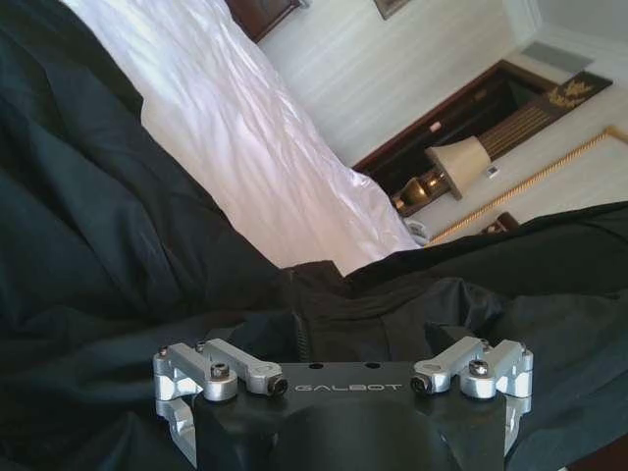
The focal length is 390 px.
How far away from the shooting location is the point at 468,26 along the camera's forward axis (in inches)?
134.12

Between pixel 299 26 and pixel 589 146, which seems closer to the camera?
pixel 589 146

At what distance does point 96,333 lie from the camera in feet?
0.687

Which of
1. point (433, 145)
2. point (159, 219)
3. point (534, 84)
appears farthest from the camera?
point (433, 145)

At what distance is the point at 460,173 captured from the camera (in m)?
2.618

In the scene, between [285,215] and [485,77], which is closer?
[285,215]

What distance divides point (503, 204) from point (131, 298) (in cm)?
272.2

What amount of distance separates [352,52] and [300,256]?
10.725 feet

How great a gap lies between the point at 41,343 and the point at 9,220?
6.8cm

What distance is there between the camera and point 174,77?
58.1 cm

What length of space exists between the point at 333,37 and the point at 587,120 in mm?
2060

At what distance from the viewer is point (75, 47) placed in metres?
0.355

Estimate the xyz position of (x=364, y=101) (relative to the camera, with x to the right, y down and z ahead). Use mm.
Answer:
(469, -1336, 3698)

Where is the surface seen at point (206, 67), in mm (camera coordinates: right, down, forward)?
(-217, -346, 765)

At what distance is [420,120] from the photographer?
150.34 inches

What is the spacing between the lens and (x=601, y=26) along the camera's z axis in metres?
2.805

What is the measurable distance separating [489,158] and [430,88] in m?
1.415

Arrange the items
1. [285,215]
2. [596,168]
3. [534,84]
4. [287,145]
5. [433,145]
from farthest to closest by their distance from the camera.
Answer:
[433,145] → [534,84] → [596,168] → [287,145] → [285,215]

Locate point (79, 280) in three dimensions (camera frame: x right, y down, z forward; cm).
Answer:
(-14.0, 2.3, 22.8)

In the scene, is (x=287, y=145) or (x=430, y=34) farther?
(x=430, y=34)

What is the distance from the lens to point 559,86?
113.39 inches

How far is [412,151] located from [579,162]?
169.9cm

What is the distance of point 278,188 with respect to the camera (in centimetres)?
71.8
